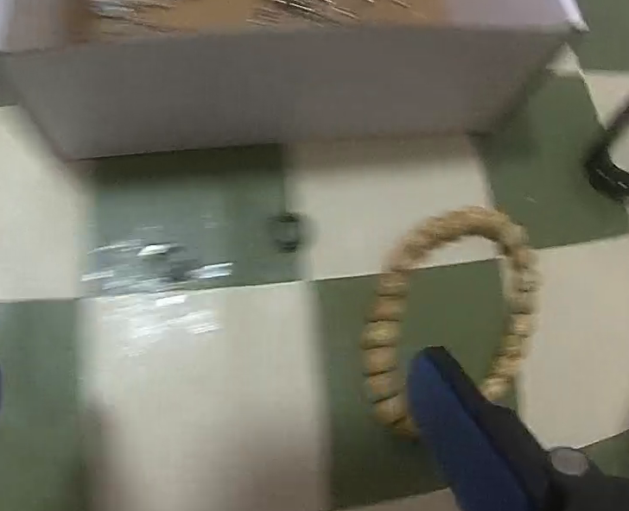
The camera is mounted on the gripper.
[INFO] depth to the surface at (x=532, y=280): 19.6 centimetres
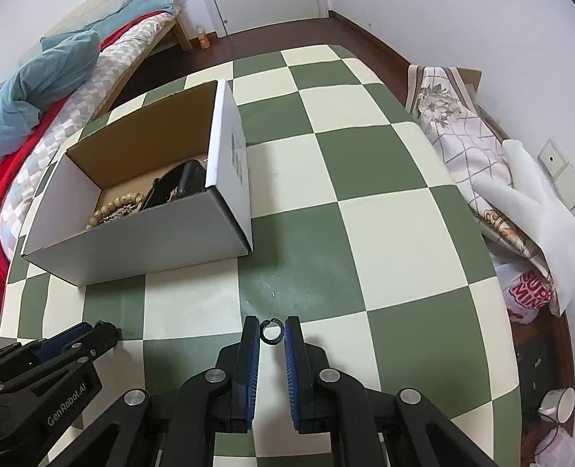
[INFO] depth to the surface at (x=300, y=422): 5.8 centimetres
